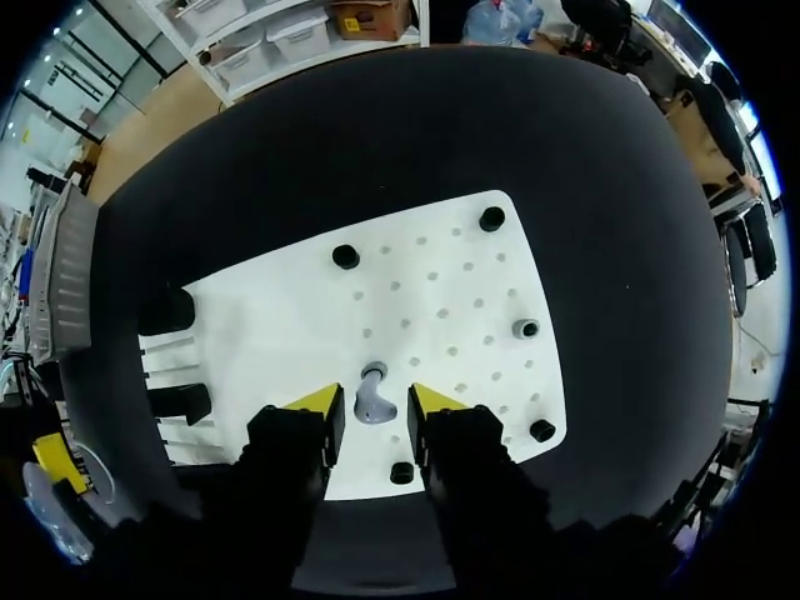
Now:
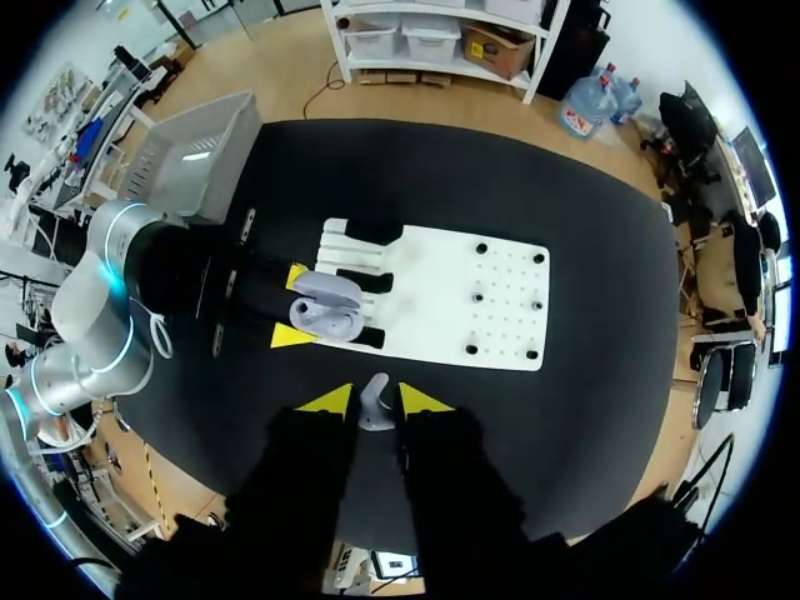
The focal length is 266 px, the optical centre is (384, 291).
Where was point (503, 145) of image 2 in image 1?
[355, 65]
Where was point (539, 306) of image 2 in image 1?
[530, 329]
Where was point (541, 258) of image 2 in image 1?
[497, 215]
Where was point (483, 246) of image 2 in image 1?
[347, 250]
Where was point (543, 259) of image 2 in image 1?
[500, 216]
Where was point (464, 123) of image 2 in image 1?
hidden
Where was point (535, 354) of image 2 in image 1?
[548, 426]
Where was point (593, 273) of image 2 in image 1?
[603, 203]
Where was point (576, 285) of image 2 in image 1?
[587, 240]
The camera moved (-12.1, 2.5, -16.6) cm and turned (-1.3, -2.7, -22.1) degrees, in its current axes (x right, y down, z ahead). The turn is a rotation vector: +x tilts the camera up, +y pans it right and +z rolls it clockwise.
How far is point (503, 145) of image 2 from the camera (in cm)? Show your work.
Same point in image 1: (355, 65)
Lens distortion: too large to triangulate
Depth ≈ 33.1 cm
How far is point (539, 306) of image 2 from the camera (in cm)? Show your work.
Same point in image 1: (530, 329)
Lens distortion: too large to triangulate
Depth ≈ 28.1 cm
